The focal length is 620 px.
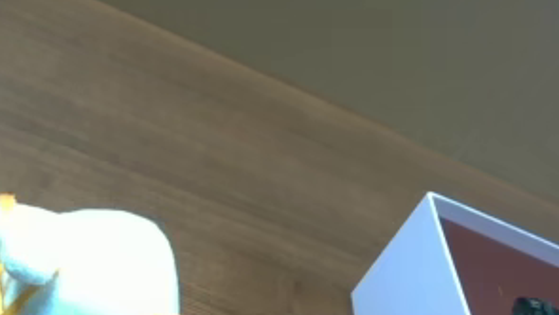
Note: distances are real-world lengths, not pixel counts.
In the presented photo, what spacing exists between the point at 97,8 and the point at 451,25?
345 mm

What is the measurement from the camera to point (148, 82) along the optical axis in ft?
1.69

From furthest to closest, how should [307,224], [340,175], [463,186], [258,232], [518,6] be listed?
[463,186] > [518,6] > [340,175] > [307,224] > [258,232]

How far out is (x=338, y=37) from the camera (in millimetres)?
615

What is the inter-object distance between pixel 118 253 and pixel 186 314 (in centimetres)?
10.0

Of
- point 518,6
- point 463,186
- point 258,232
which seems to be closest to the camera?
point 258,232

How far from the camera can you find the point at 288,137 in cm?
54.8

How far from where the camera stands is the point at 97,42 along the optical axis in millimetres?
528

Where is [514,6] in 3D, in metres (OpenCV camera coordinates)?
(0.219, -0.143, 0.594)

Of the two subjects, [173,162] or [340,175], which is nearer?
[173,162]

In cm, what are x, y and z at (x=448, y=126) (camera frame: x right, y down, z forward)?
(17.4, -3.4, 66.5)

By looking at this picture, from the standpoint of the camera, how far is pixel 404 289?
353mm

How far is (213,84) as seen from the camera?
564 millimetres

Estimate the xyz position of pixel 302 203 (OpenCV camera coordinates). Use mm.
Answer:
(16, 34, 474)

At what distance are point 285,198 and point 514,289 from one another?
0.537 feet

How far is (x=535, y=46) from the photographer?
615 mm

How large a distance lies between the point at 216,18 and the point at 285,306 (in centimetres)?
33.1

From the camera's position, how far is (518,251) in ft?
1.27

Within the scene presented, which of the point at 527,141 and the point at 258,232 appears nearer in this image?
the point at 258,232

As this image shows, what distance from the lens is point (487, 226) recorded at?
1.234ft

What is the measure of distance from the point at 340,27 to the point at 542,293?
0.31m

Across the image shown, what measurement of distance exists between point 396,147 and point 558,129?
0.555 ft

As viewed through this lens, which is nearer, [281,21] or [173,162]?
[173,162]
